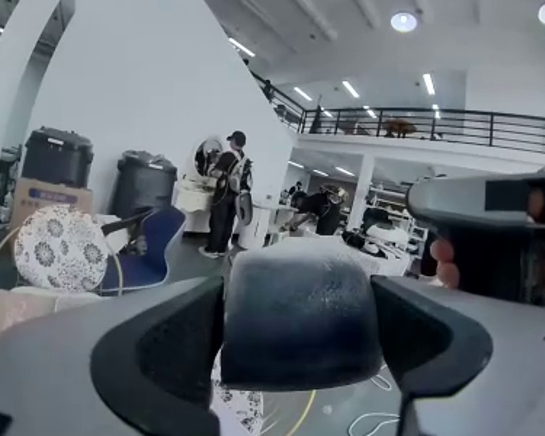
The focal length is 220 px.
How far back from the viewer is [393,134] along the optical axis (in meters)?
5.069

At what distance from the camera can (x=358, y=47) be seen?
4985 millimetres

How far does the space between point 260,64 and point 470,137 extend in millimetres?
7873

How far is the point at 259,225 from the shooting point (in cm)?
338.5

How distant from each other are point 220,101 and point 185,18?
124.8cm

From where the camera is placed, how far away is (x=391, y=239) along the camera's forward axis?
1.671m

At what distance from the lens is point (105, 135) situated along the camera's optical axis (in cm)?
204.1

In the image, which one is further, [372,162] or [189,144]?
[372,162]

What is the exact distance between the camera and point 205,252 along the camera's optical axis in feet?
9.128

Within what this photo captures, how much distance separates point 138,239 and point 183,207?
3.343 ft

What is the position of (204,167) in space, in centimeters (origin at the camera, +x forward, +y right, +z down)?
(304.2, -99.0, -69.6)

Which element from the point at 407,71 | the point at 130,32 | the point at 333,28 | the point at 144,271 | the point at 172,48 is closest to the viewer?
the point at 144,271

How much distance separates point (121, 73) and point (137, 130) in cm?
68.2

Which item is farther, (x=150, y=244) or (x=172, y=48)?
(x=172, y=48)

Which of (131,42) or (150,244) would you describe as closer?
(150,244)

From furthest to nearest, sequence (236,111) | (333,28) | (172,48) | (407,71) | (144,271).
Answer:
(333,28)
(407,71)
(236,111)
(172,48)
(144,271)

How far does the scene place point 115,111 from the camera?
201.7cm

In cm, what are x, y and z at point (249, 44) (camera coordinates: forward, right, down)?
(658.9, -101.9, -638.7)

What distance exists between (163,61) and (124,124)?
905 mm

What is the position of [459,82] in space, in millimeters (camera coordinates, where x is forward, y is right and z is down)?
(4464, 5754, -3949)

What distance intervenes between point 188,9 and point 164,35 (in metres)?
0.533

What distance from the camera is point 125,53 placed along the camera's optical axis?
1.817 m

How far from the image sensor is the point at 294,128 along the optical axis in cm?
657.7
